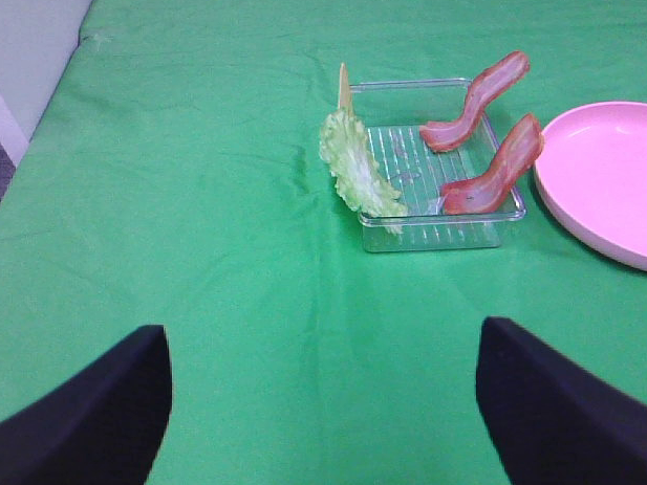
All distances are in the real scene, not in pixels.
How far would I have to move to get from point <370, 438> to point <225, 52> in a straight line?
50.8 cm.
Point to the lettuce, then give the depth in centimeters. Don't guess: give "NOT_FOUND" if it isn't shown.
<357, 174>, 42.8 cm
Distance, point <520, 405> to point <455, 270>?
34.5 cm.
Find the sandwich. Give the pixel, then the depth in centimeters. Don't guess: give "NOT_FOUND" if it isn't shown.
NOT_FOUND
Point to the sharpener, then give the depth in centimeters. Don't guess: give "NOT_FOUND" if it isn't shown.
NOT_FOUND
